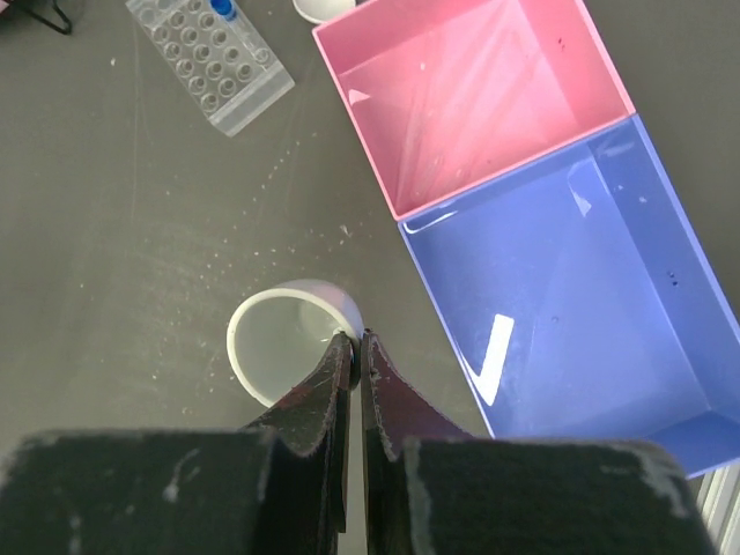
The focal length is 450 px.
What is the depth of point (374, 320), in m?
0.383
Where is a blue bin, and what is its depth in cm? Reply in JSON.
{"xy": [584, 311], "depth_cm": 35.7}
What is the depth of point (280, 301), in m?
0.155
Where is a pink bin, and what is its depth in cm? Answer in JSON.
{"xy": [460, 89], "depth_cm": 37.1}
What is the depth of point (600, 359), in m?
0.355
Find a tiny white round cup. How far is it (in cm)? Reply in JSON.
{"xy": [281, 330], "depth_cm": 16.6}
